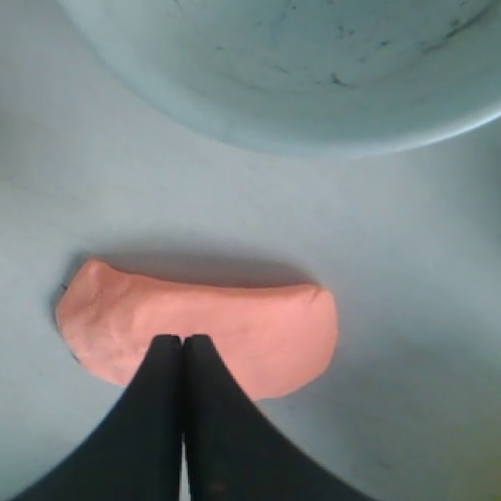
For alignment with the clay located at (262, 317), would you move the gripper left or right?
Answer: right
